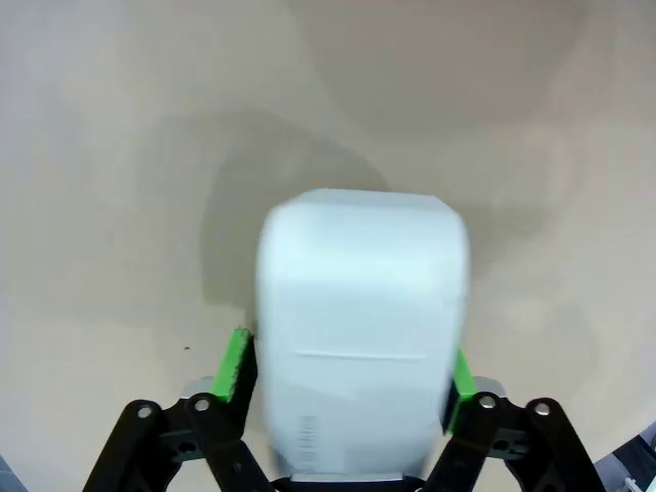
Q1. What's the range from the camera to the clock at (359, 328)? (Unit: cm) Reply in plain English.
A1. The camera is separated from the clock at (359, 328) by 10.0 centimetres.

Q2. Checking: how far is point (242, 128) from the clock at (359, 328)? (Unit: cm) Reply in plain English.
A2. The 3D distance between point (242, 128) and the clock at (359, 328) comes to 9.2 centimetres.

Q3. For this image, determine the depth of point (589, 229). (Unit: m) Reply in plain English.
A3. Measured from the camera, point (589, 229) is 0.166 metres away.

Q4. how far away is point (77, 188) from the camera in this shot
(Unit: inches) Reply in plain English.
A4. The depth of point (77, 188) is 5.4 inches.

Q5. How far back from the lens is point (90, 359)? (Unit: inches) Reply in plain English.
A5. The range from the camera to point (90, 359) is 6.3 inches.

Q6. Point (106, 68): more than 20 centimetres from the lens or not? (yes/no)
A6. No

